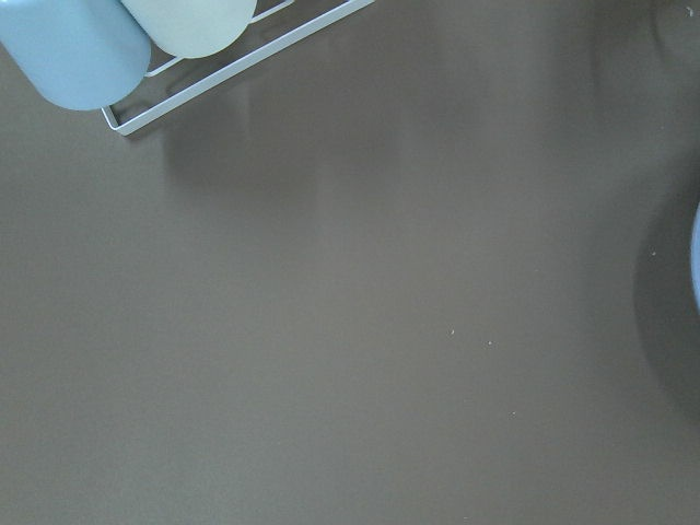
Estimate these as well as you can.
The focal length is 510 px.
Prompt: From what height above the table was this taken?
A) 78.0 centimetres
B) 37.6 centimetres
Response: B

